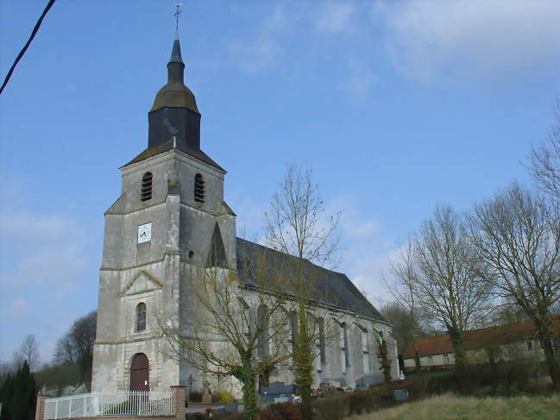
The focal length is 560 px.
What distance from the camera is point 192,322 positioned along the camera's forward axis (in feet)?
86.0

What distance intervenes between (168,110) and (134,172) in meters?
3.86

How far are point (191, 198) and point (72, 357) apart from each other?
5345cm

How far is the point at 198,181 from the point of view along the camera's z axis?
99.4 ft

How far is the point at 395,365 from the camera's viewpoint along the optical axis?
140 ft

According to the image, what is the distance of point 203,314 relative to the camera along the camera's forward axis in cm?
2683

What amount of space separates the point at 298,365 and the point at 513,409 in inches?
260

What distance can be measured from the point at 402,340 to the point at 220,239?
39.2 metres

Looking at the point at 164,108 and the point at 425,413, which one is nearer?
the point at 425,413

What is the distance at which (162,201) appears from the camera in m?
28.5

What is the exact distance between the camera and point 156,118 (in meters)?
30.9

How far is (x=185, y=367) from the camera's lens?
2500cm

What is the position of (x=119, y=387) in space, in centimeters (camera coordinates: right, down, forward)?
(-750, 831, 2622)

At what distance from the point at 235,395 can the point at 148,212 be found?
33.0 ft

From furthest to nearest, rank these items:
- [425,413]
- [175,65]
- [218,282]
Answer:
[175,65]
[218,282]
[425,413]

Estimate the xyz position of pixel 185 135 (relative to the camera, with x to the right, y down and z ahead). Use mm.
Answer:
(-5155, -4028, 30457)

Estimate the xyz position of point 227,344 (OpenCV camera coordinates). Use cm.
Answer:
(-243, 621, 2588)

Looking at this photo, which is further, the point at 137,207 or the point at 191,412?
the point at 137,207

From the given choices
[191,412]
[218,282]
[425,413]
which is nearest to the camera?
[425,413]

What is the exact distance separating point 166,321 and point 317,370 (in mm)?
11295

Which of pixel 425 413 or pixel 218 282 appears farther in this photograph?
pixel 218 282

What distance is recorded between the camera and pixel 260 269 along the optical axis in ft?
56.8

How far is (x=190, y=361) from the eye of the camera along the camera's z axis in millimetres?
16189
